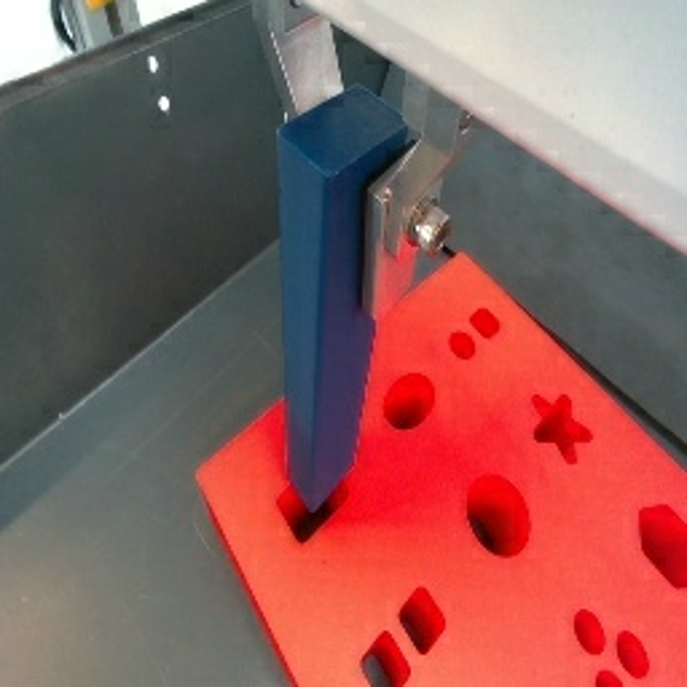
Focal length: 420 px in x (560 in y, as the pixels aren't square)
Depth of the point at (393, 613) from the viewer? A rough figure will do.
Along the camera's viewing axis, the point at (393, 613) is 20 cm out.
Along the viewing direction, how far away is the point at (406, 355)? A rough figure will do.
Seen from the camera, the point at (406, 355) lies at a depth of 28 cm.
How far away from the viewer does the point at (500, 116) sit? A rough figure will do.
The range from the camera to the point at (500, 116) is 7 cm.
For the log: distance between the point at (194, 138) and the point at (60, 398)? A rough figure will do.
The direct distance between the point at (194, 138) and the point at (60, 398) works out to 17 cm.
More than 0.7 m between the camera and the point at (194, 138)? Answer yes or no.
no
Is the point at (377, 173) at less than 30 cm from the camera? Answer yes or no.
yes
